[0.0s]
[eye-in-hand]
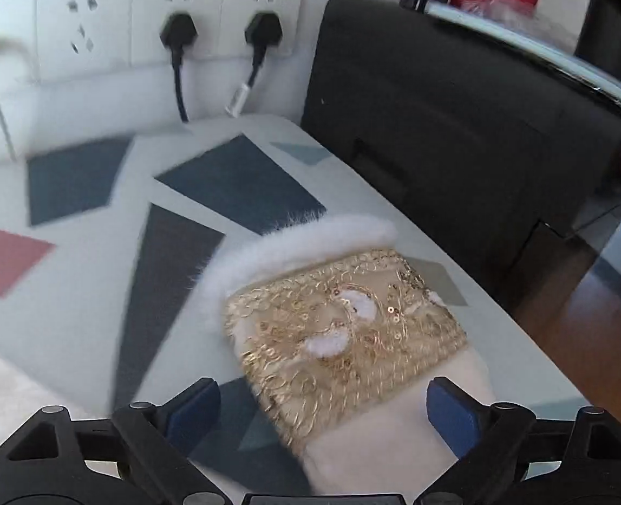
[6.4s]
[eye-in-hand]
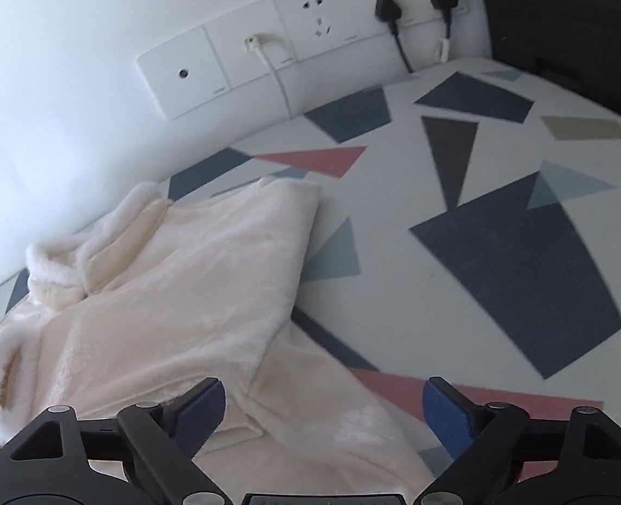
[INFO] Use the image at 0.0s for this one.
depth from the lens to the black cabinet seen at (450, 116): 269 millimeters
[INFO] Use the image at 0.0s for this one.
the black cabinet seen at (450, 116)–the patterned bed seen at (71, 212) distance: 275 millimeters
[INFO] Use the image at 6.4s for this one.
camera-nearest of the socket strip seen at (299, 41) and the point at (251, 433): the point at (251, 433)
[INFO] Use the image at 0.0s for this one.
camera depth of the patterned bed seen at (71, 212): 244 millimeters
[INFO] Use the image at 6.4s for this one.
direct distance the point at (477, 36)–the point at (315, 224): 411 millimeters
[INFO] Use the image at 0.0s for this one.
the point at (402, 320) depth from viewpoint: 174 millimeters
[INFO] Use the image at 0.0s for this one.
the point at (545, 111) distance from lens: 209 millimeters
